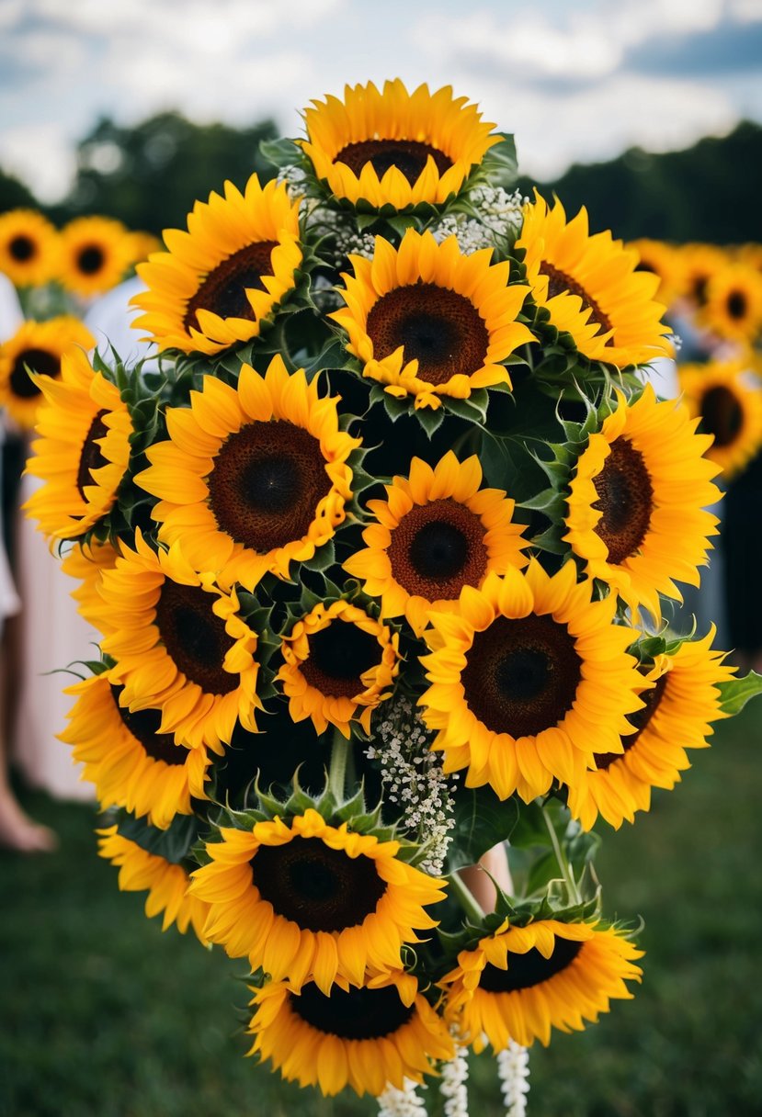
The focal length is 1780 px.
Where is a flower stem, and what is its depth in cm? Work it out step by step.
Pixel: (562, 859)
Opposite edges: (543, 805), (578, 903)
Size in pixels = √((578 − 543)² + (903 − 805)²) = 104 px
Real size ≈ 6.2 cm
Depth = focal length × real size ÷ size in pixels = 1780 × 6.2 ÷ 104 = 106.1 cm
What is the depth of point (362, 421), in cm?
100.5
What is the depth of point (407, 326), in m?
0.975
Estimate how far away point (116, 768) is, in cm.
102.8
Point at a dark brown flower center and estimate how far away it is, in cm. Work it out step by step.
Pixel: (316, 884)
Opposite edges: (252, 867), (379, 899)
Size in pixels = √((379 − 252)² + (899 − 867)²) = 131 px
Real size ≈ 7.1 cm
Depth = focal length × real size ÷ size in pixels = 1780 × 7.1 ÷ 131 = 96.5 cm
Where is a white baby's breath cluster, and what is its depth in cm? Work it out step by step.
Pixel: (415, 779)
Opposite edges: (390, 701), (439, 874)
Size in pixels = √((439 − 390)² + (874 − 701)²) = 180 px
Real size ≈ 9.9 cm
Depth = focal length × real size ÷ size in pixels = 1780 × 9.9 ÷ 180 = 97.9 cm
